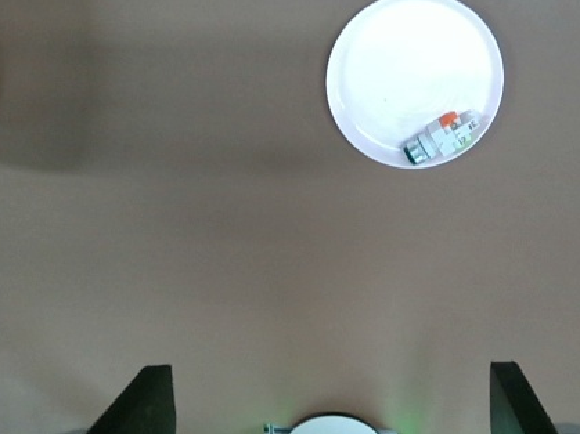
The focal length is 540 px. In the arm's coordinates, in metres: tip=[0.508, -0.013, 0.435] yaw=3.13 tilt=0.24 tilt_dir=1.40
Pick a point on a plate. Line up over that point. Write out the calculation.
Plate: at (399, 55)
Going straight down, the gripper lands at: (368, 92)
Offset right in the image ~ 0.033 m
Offset up in the image ~ 0.039 m
Image right, in the arm's axes = (cos(yaw), sin(yaw)) = (cos(3.13), sin(3.13)) = (-1.000, 0.012)
Image up, in the arm's axes = (-sin(yaw), cos(yaw)) = (-0.012, -1.000)
Move = offset right * image right + offset up * image up = 0.033 * (-1.000, 0.012) + 0.039 * (-0.012, -1.000) = (-0.033, -0.039) m
Goal = tip + move = (0.508, -0.013) + (-0.033, -0.039) = (0.475, -0.052) m
Distance to move = sqrt((-0.033)**2 + (-0.039)**2) = 0.051 m
Already lined up (within 0.02 m)? 0.051 >= 0.02, so no
